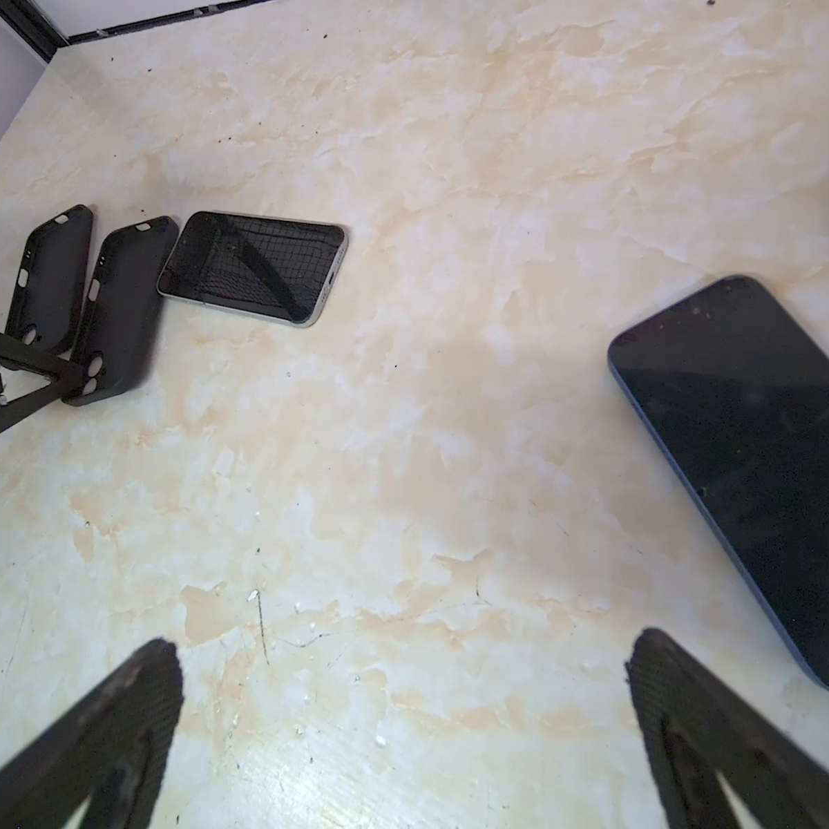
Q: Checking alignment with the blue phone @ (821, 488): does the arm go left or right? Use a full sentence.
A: To line up with the blue phone @ (821, 488), the gripper must shift right.
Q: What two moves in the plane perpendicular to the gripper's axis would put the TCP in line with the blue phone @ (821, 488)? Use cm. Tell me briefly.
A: You'd move 15.9 cm right and 2.0 cm down.
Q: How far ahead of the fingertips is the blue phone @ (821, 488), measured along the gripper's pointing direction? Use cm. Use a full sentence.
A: The approach depth from the fingertips to the blue phone @ (821, 488) is about 7.7 cm.
